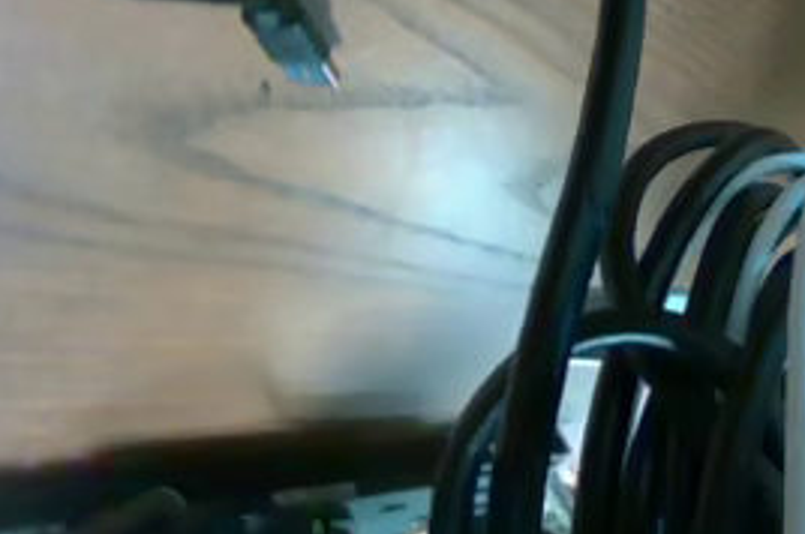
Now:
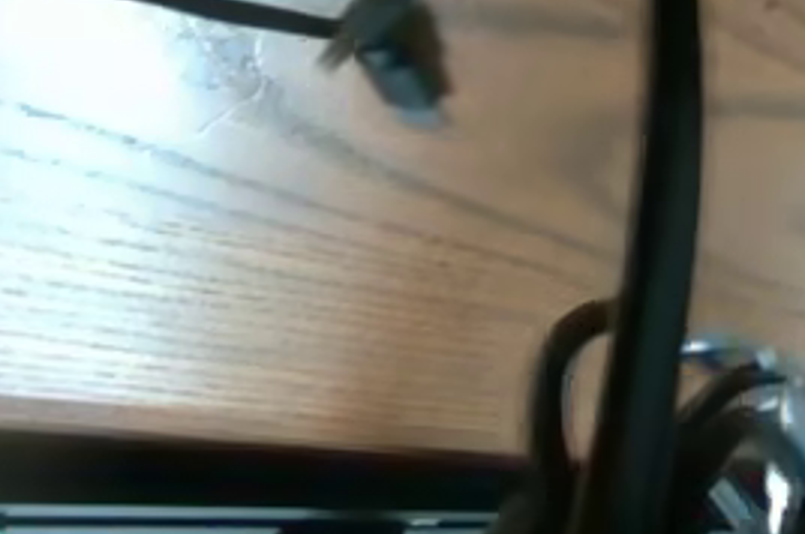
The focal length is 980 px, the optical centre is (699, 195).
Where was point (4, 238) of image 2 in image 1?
out of view
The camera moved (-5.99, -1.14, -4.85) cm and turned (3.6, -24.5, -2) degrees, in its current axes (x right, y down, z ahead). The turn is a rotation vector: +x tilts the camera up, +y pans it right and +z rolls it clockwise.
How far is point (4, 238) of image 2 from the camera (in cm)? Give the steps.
Same point in image 1: out of view, so can't triangulate
Depth ≈ 23.3 cm
